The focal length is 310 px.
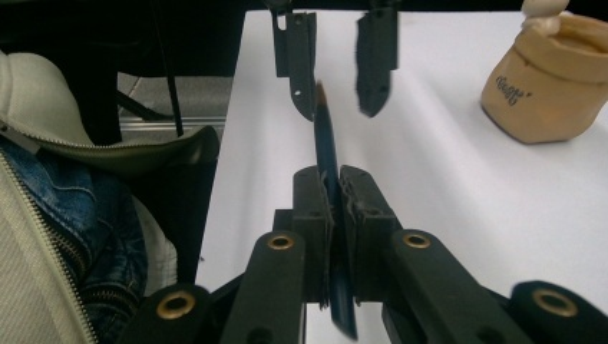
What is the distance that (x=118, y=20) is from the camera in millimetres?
382

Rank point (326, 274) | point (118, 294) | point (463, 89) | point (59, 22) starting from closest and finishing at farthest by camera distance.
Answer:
1. point (326, 274)
2. point (118, 294)
3. point (463, 89)
4. point (59, 22)

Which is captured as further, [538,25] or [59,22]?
[59,22]

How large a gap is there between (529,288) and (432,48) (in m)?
0.390

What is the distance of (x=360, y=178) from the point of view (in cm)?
9.7

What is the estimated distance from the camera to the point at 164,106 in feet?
4.806

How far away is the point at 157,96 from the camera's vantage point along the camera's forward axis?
1521 mm

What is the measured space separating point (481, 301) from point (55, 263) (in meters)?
0.190

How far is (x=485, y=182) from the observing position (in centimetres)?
22.3

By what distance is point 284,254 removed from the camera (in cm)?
6.5

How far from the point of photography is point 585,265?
0.583ft

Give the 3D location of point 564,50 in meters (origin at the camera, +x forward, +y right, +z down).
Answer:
(0.208, 0.176, -0.082)

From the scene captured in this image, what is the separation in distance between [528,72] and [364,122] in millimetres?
126

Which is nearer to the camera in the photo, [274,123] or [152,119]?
[274,123]

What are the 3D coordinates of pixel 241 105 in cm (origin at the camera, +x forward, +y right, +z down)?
(28.4, -5.6, -6.2)

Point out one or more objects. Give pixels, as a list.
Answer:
- dark blue pen [326,152]

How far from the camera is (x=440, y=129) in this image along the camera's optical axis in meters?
0.265

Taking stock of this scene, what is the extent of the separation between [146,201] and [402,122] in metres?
0.263
